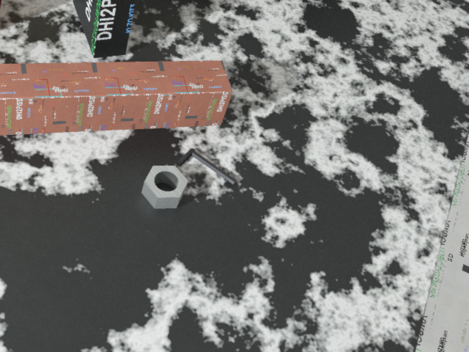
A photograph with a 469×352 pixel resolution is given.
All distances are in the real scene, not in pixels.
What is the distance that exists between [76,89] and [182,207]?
0.430 ft

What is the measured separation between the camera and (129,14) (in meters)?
0.692

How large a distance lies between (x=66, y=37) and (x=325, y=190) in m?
0.283

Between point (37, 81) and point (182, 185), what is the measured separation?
0.477ft

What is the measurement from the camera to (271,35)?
2.628 feet

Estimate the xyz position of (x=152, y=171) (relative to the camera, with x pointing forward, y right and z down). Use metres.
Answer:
(0.643, -0.069, -0.004)

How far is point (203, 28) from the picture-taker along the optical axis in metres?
0.782

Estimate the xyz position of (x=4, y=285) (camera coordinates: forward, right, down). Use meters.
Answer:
(0.571, -0.170, 0.081)

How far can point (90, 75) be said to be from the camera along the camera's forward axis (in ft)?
2.120

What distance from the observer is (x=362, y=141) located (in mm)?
745

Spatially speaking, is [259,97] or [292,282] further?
[259,97]

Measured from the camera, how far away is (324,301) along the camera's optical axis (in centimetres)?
63.0

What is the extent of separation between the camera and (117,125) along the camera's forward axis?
2.211 ft

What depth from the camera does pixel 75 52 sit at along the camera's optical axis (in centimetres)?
72.2

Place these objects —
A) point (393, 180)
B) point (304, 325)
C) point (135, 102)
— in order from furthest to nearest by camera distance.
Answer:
point (393, 180)
point (135, 102)
point (304, 325)

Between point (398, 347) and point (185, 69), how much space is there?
11.65 inches

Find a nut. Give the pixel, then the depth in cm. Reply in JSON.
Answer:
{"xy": [168, 178], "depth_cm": 65.4}

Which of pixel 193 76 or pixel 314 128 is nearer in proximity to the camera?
pixel 193 76
